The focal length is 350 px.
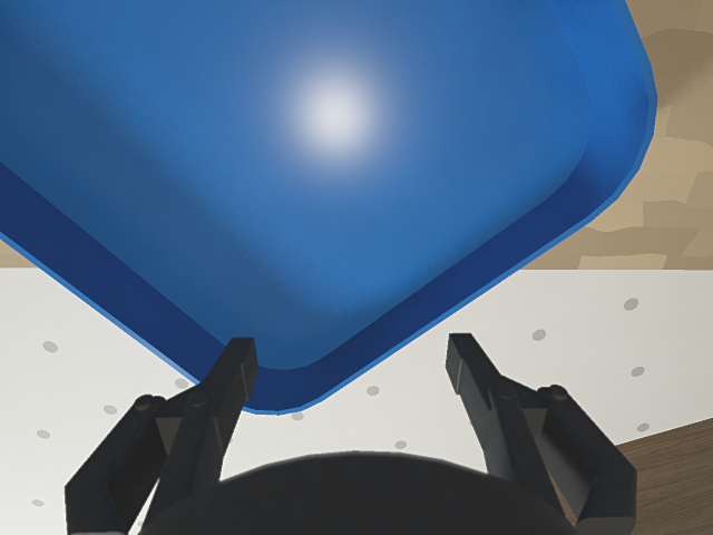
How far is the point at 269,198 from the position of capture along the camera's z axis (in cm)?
18.6

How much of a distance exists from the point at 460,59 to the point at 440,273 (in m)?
0.111

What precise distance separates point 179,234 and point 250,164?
5.8 centimetres

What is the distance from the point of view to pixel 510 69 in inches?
6.47

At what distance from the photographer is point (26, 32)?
15.4cm

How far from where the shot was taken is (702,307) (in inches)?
8.88

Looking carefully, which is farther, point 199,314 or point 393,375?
point 393,375

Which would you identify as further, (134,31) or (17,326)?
(17,326)

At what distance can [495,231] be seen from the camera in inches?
7.75

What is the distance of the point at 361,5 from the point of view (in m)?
0.153

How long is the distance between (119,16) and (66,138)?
64 millimetres

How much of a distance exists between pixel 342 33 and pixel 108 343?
0.231 m

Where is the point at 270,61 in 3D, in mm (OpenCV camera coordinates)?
(-40, -96, 161)

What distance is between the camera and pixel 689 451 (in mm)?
1644

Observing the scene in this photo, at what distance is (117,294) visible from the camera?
0.182 meters

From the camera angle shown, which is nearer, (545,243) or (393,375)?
(545,243)

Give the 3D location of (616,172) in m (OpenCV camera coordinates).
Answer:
(0.118, -0.043, 0.156)
